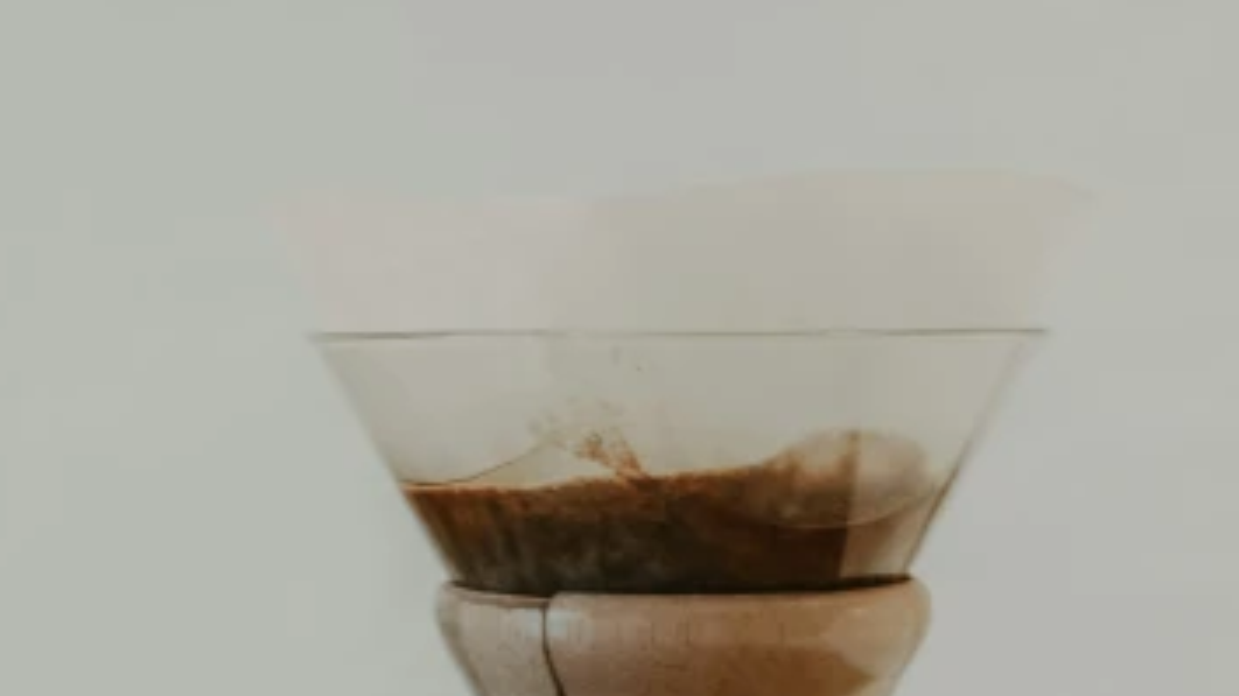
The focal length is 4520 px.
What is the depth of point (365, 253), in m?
0.824
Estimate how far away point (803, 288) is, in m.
0.811
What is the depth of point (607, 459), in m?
0.799
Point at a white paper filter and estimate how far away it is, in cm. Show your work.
Location: (691, 260)
Opposite edges: (306, 267), (1062, 239)
Apparent size = √((1062 - 306)² + (267 - 239)²) = 757 px
Physical size ≈ 13.6 cm
Depth = focal length × physical size / apparent size = 4520 × 13.6 / 757 = 81.2 cm
